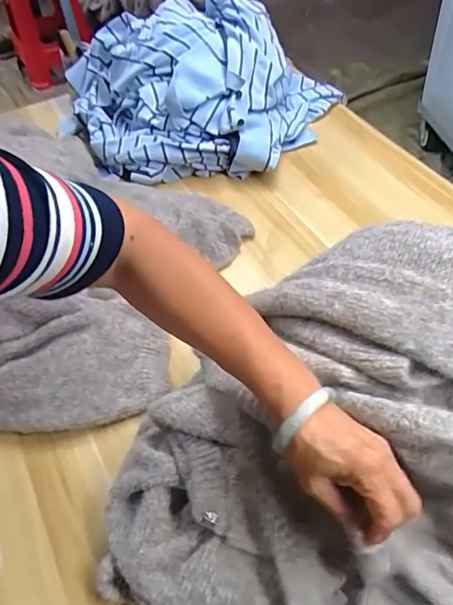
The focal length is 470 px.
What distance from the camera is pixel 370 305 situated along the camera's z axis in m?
0.42

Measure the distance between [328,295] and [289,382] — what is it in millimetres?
106

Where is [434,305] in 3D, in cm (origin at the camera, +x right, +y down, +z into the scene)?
(18.0, 0.4, 40.7)

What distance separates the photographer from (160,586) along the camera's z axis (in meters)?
0.46

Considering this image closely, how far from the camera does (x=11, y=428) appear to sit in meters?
0.62

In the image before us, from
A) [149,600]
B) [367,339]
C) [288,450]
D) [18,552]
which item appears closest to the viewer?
[288,450]

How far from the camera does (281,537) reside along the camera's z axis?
0.42 meters

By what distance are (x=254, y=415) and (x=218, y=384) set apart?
0.06m

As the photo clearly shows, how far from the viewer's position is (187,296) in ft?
1.27

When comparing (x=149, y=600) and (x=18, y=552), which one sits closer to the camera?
(x=149, y=600)

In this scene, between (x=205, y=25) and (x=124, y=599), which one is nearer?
(x=124, y=599)

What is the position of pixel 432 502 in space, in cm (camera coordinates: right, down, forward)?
(17.7, 17.2, 39.2)

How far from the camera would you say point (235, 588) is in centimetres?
43.5

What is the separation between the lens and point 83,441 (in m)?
0.63

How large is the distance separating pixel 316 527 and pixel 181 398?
20.6 centimetres

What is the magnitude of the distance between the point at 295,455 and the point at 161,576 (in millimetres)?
220

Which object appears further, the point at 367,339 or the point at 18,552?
the point at 18,552

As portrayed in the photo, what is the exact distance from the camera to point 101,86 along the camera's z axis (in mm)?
1050

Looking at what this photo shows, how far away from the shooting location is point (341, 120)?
1.07 meters

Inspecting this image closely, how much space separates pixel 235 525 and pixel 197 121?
0.73m

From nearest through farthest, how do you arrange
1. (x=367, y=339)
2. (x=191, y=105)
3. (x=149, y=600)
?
1. (x=367, y=339)
2. (x=149, y=600)
3. (x=191, y=105)

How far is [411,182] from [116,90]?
60.9 cm

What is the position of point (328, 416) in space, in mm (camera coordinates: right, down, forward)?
(82, 93, 375)
